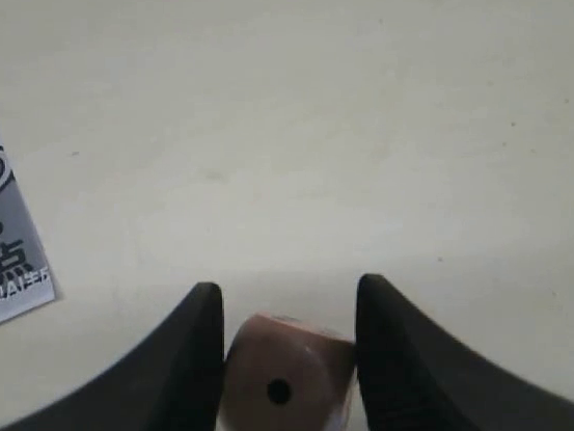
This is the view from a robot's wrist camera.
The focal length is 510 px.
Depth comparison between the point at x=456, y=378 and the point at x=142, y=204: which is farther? The point at x=142, y=204.
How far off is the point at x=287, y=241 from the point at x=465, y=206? approx 7.7 cm
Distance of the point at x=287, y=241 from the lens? 21.8 cm.
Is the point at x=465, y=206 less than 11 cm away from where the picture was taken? No
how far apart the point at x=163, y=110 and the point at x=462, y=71 It comes to 13.3 cm.
